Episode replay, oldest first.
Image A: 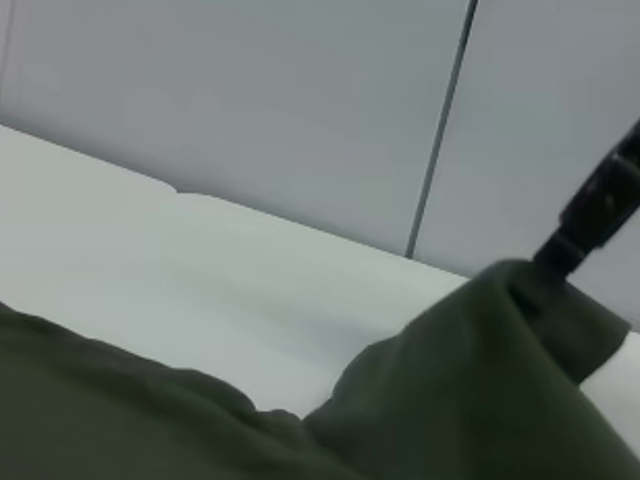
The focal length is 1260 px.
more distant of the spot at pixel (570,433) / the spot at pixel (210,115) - the spot at pixel (210,115)
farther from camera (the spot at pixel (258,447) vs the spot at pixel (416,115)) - the spot at pixel (416,115)
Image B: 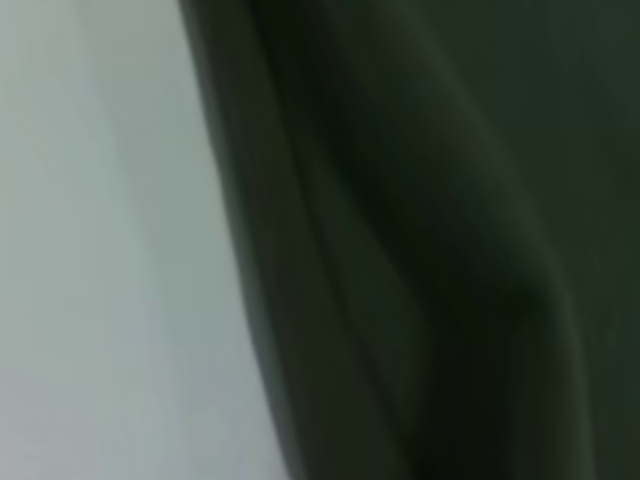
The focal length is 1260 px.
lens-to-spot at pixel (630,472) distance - 0.258 metres
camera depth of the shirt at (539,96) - 0.261 metres
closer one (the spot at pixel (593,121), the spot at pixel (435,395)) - the spot at pixel (435,395)
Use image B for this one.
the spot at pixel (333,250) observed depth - 0.222 metres
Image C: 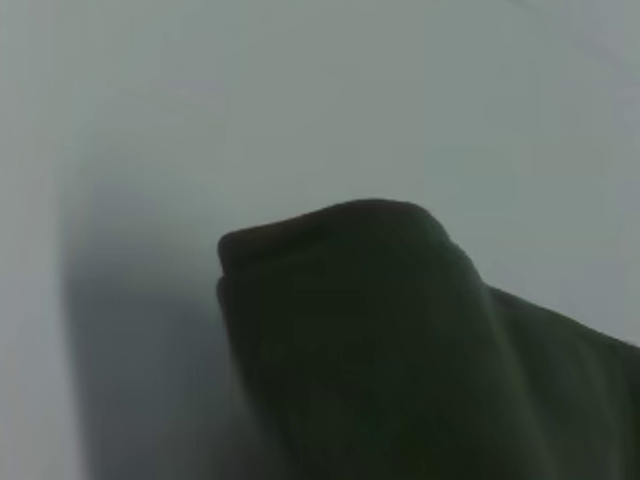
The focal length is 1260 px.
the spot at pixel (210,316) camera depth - 0.255 metres
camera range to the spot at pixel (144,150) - 0.260 metres
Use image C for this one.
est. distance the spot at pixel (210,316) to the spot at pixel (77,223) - 0.035 metres
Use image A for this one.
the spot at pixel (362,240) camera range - 0.945 metres
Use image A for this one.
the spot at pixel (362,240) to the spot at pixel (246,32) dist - 0.179 metres
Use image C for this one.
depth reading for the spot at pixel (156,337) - 0.241 metres
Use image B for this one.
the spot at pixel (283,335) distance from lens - 0.216 metres
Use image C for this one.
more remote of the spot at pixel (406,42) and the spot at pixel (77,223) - the spot at pixel (406,42)
